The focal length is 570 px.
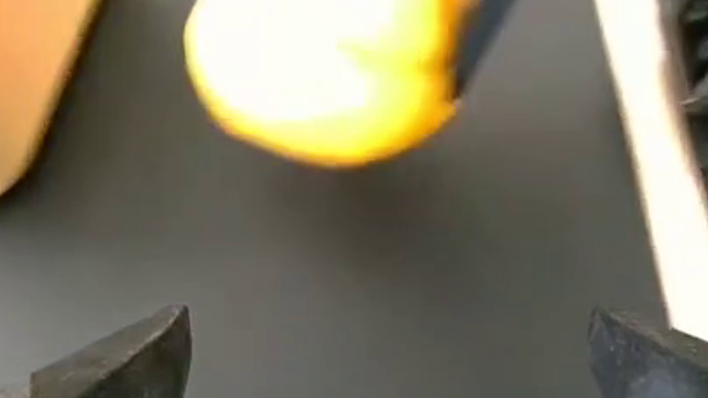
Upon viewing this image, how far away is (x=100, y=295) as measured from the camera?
0.716ft

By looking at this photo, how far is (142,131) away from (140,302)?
8.2 centimetres

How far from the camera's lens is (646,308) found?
198mm

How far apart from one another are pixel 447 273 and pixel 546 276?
0.036 metres

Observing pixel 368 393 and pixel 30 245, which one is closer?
pixel 368 393

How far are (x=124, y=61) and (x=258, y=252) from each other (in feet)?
0.419

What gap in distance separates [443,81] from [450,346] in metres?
0.096

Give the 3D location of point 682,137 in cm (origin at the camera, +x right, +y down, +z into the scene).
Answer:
(12.8, -2.4, 22.3)

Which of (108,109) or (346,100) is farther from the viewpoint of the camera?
(108,109)

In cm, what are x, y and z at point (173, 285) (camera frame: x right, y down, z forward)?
(-7.1, 3.4, 21.8)

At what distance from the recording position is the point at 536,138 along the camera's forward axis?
23.7 cm

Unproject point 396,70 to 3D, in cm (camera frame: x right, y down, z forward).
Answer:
(1.1, -3.2, 14.6)

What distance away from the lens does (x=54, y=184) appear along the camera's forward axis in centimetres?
24.5

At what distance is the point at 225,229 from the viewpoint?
22.8cm

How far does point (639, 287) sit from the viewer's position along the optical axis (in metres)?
0.203

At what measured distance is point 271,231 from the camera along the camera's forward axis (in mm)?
226

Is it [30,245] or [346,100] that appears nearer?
[346,100]

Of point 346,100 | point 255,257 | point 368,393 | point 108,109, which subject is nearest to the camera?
point 346,100

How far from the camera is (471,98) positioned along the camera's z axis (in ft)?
0.820

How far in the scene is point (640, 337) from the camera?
8.9 cm

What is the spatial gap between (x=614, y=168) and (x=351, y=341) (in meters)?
0.125

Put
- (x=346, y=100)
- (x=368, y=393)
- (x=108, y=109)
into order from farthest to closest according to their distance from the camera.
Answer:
(x=108, y=109) > (x=368, y=393) > (x=346, y=100)

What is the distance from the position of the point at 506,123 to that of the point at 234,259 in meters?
0.126
